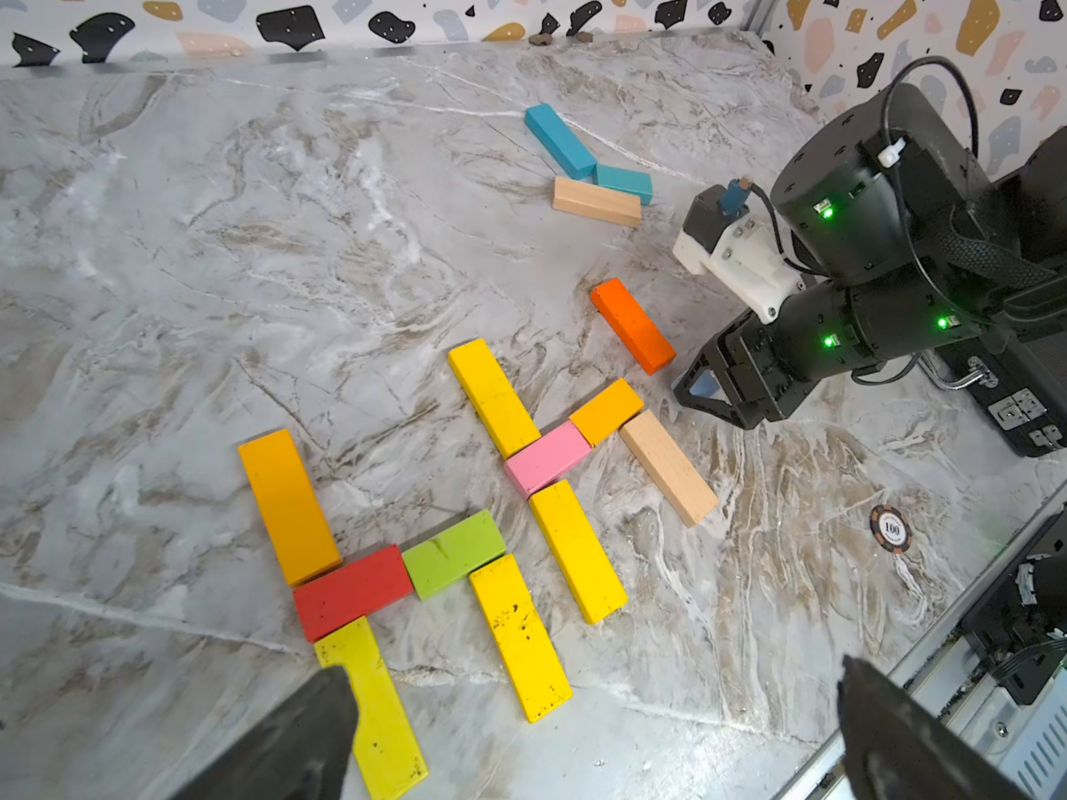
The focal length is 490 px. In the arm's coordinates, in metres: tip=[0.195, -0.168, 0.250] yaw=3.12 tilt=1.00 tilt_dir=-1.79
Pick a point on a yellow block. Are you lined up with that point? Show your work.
Yellow block: pixel (521, 637)
Where the gripper would land if it went straight down: (484, 696)
Offset right in the picture ≈ 0.018 m
Offset up in the picture ≈ 0.029 m
Picture right, in the arm's axes = (cos(yaw), sin(yaw)) = (cos(3.12), sin(3.12)) = (-1.000, 0.022)
Picture up, in the arm's axes = (-sin(yaw), cos(yaw)) = (-0.022, -1.000)
Move = offset right × picture right + offset up × picture up = 0.018 × (-1.000, 0.022) + 0.029 × (-0.022, -1.000) = (-0.019, -0.029) m
New position = tip + move = (0.195, -0.168) + (-0.019, -0.029) = (0.176, -0.197) m
Length of the move = √((-0.019)² + (-0.029)²) = 0.035 m
Lined up (within 0.02 m)? 0.035 ≥ 0.02, so no
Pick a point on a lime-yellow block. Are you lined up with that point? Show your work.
Lime-yellow block: pixel (373, 713)
Where the gripper would land if it went straight down: (484, 696)
Offset right in the picture ≈ -0.060 m
Offset up in the picture ≈ -0.008 m
Picture right, in the arm's axes = (cos(yaw), sin(yaw)) = (cos(3.12), sin(3.12)) = (-1.000, 0.022)
Picture up, in the arm's axes = (-sin(yaw), cos(yaw)) = (-0.022, -1.000)
Move = offset right × picture right + offset up × picture up = -0.060 × (-1.000, 0.022) + (-0.008) × (-0.022, -1.000) = (0.060, 0.007) m
New position = tip + move = (0.195, -0.168) + (0.060, 0.007) = (0.255, -0.161) m
Length of the move = √(0.060² + 0.007²) = 0.060 m
Lined up (within 0.02 m)? 0.060 ≥ 0.02, so no
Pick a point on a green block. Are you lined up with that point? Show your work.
Green block: pixel (453, 555)
Where the gripper would land if it went straight down: (484, 696)
Offset right in the picture ≈ -0.028 m
Offset up in the picture ≈ 0.073 m
Picture right, in the arm's axes = (cos(yaw), sin(yaw)) = (cos(3.12), sin(3.12)) = (-1.000, 0.022)
Picture up, in the arm's axes = (-sin(yaw), cos(yaw)) = (-0.022, -1.000)
Move = offset right × picture right + offset up × picture up = -0.028 × (-1.000, 0.022) + 0.073 × (-0.022, -1.000) = (0.026, -0.074) m
New position = tip + move = (0.195, -0.168) + (0.026, -0.074) = (0.221, -0.242) m
Length of the move = √(0.026² + (-0.074)²) = 0.078 m
Lined up (within 0.02 m)? 0.078 ≥ 0.02, so no
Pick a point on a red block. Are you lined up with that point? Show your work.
Red block: pixel (353, 591)
Where the gripper would land if it went straight down: (484, 696)
Offset right in the picture ≈ -0.082 m
Offset up in the picture ≈ 0.051 m
Picture right, in the arm's axes = (cos(yaw), sin(yaw)) = (cos(3.12), sin(3.12)) = (-1.000, 0.022)
Picture up, in the arm's axes = (-sin(yaw), cos(yaw)) = (-0.022, -1.000)
Move = offset right × picture right + offset up × picture up = -0.082 × (-1.000, 0.022) + 0.051 × (-0.022, -1.000) = (0.081, -0.053) m
New position = tip + move = (0.195, -0.168) + (0.081, -0.053) = (0.276, -0.221) m
Length of the move = √(0.081² + (-0.053)²) = 0.097 m
Lined up (within 0.02 m)? 0.097 ≥ 0.02, so no
